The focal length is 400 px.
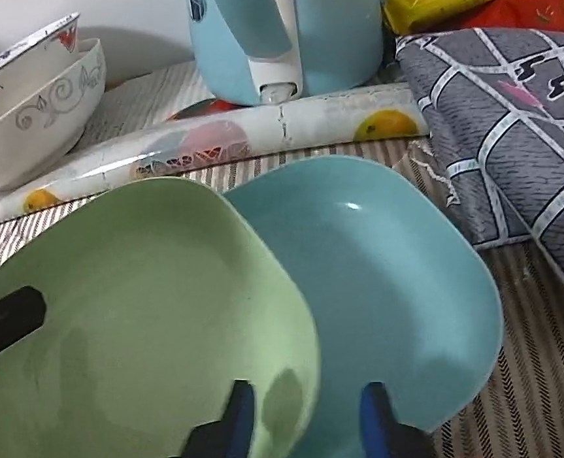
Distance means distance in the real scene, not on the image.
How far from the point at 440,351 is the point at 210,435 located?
101 mm

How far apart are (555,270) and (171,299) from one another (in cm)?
15.7

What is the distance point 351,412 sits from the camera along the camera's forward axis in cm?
14.2

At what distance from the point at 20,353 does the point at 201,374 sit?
8.6 centimetres

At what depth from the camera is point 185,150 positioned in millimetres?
244

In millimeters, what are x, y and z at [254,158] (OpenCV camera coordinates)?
(-18, -46, 258)

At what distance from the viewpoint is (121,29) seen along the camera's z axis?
1.188ft

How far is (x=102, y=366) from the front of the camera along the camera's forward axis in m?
0.147

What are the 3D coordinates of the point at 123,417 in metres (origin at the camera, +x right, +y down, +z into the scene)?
(-0.062, 0.069, 0.133)

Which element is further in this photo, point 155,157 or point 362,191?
point 155,157

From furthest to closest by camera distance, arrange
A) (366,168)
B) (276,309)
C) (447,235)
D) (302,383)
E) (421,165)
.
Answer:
(421,165), (366,168), (447,235), (276,309), (302,383)

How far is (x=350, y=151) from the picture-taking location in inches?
9.69

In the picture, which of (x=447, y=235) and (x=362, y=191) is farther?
(x=362, y=191)

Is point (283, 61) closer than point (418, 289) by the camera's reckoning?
No

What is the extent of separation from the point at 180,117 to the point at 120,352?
0.218 meters

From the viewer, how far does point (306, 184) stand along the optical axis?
0.203 metres

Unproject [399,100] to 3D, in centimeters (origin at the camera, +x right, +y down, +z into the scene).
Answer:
(6.9, -7.9, 22.7)

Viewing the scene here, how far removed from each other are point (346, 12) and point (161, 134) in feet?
0.474

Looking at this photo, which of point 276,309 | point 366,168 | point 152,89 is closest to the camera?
point 276,309

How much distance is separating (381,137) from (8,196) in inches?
11.11

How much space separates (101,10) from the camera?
343 mm

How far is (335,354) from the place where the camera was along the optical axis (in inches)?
6.30

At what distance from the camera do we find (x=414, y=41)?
206 millimetres
